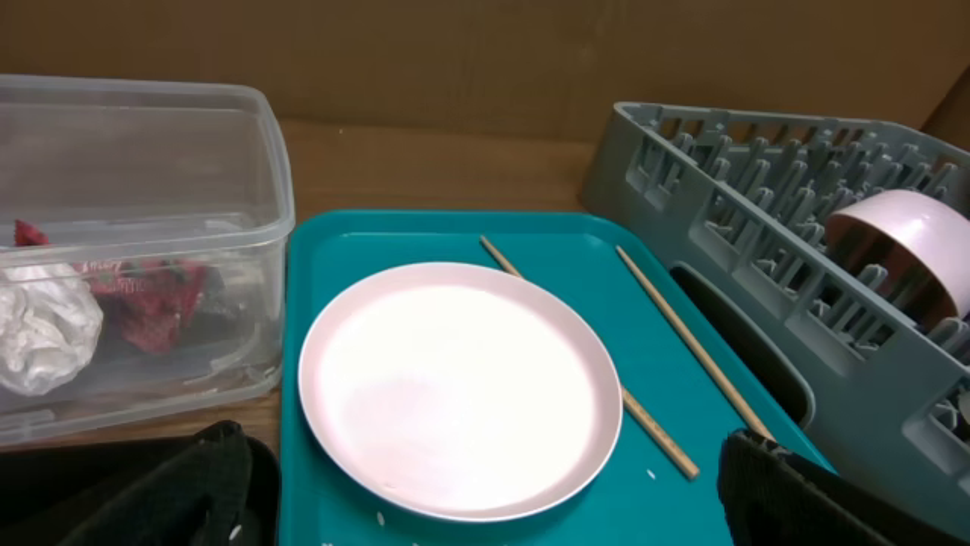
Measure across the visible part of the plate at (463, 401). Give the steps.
True size ~ 18.0 cm
Opposite edges: (300, 392), (620, 392)
Size in pixels = 620 - 300 = 320 px
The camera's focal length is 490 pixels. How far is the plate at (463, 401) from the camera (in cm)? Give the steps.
Distance from the camera = focal length * true size / size in pixels = 490 * 18.0 / 320 = 27.6 cm
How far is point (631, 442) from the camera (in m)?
0.289
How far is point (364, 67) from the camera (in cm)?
53.7
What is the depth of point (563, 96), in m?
0.615
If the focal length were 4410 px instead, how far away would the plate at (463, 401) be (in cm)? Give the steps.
Distance from the camera = focal length * true size / size in pixels = 4410 * 18.0 / 320 = 248.1 cm
